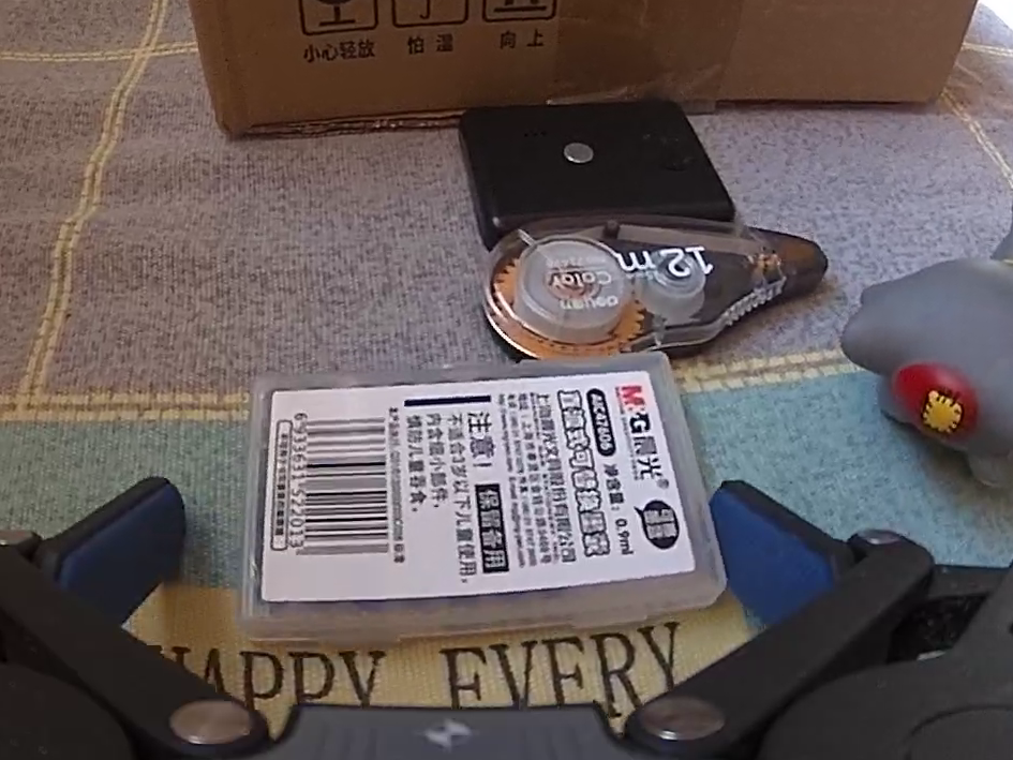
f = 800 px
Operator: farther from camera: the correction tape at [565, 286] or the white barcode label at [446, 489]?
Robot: The correction tape.
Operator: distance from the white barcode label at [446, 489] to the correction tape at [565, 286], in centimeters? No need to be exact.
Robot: About 6 centimeters.
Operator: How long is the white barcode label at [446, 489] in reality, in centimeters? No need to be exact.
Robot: About 8 centimeters.
